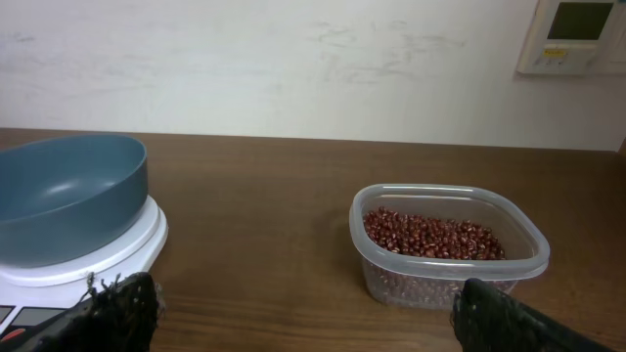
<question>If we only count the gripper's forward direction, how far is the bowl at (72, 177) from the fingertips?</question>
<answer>0.255 m</answer>
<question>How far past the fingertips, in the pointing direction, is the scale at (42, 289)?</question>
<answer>0.132 m</answer>
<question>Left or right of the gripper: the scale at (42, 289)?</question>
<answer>left</answer>
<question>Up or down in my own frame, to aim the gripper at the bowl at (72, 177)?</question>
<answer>down</answer>
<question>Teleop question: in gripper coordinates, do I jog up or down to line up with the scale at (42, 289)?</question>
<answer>down</answer>
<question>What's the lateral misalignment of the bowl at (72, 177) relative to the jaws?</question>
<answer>left: 0.275 m</answer>
